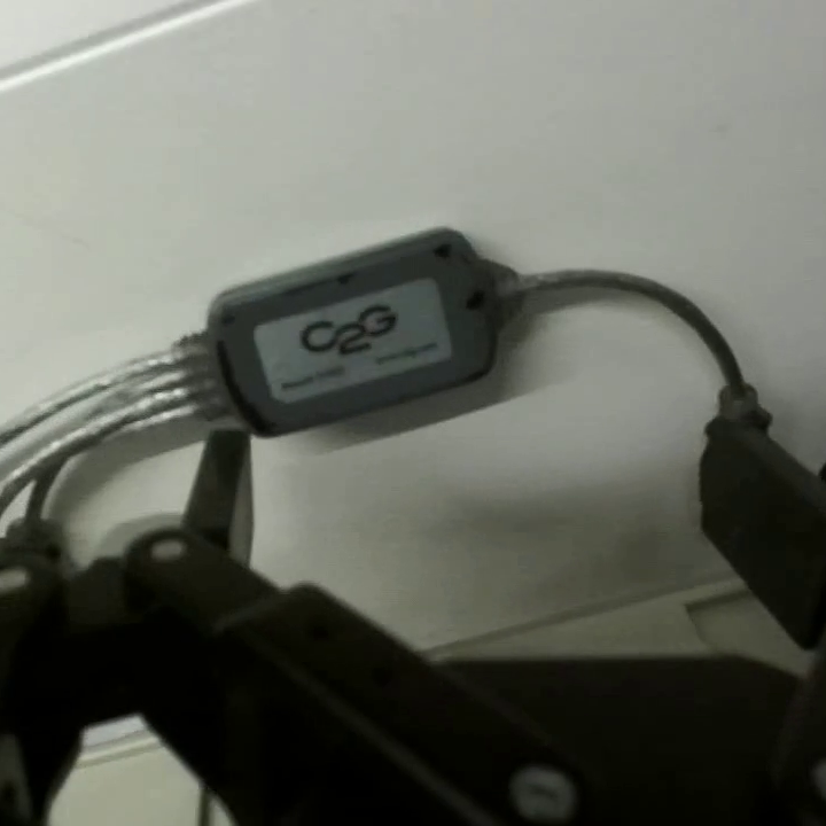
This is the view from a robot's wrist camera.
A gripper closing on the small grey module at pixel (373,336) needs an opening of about 17 millimeters.
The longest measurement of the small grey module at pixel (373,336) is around 38 millimeters.
